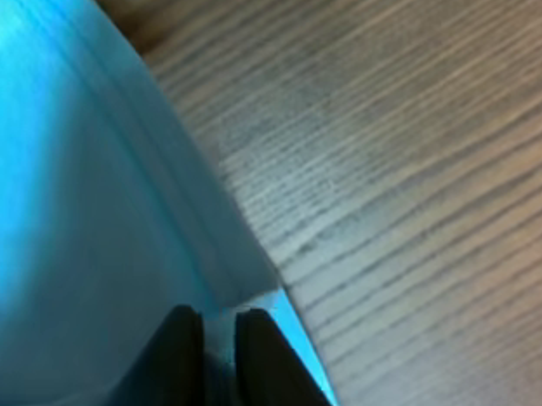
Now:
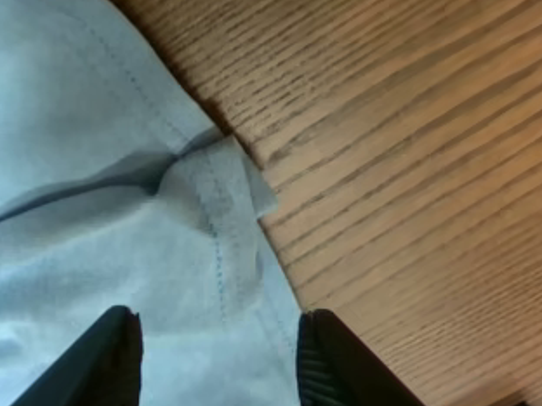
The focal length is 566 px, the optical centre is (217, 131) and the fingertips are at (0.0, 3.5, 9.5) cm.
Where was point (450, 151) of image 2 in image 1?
[462, 245]
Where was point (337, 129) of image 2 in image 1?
[359, 225]
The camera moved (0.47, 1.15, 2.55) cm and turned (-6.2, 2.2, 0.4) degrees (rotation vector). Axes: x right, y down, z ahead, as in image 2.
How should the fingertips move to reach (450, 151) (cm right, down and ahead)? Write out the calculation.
Same point in image 1: (462, 245)
Lens distortion: small
Corrected for the turn = (462, 245) rotated by (6.2, -2.2, -0.4) degrees = (434, 180)
Parallax in y = 180 - 151 = 29 px
Pixels from centre = 180 - 131 = 49 px
Depth = (focal length × move down - pixels from centre × move ahead) / parallax = (566 × 1.15 - 49 × 2.55) / 29 = (650.9 - 124.95) / 29 = 525.95 / 29 = 18.1 cm
Right of the camera = (x - centre x) × depth / focal length = (450 - 217) × 18.1 / 566 = 7.5 cm
Down from the camera = (y - centre y) × depth / focal length = (151 - 131) × 18.1 / 566 = 0.6 cm
From the fingertips = (right, down, depth) - fingertips = (7.5, 0.6, 18.1) - (0.0, 3.5, 9.5) = (7.5, -2.9, 8.6) cm
Is that point where the fingertips would close? no
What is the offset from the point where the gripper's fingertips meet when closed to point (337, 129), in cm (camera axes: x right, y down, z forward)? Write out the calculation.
Same point in image 1: (359, 225)
Lens distortion: small
Corrected for the turn = (359, 225) rotated by (6.2, -2.2, -0.4) degrees = (335, 161)
Parallax in y = 161 - 129 = 32 px
Pixels from centre = 161 - 131 = 30 px
Depth = (focal length × move down - pixels from centre × move ahead) / parallax = (566 × 1.15 - 30 × 2.55) / 32 = (650.9 - 76.5) / 32 = 574.4 / 32 = 17.9 cm
Right of the camera = (x - centre x) × depth / focal length = (337 - 217) × 17.9 / 566 = 3.8 cm
Down from the camera = (y - centre y) × depth / focal length = (129 - 131) × 17.9 / 566 = -0.1 cm
From the fingertips = (right, down, depth) - fingertips = (3.8, -0.1, 17.9) - (0.0, 3.5, 9.5) = (3.8, -3.6, 8.4) cm
Is that point where the fingertips would close? no
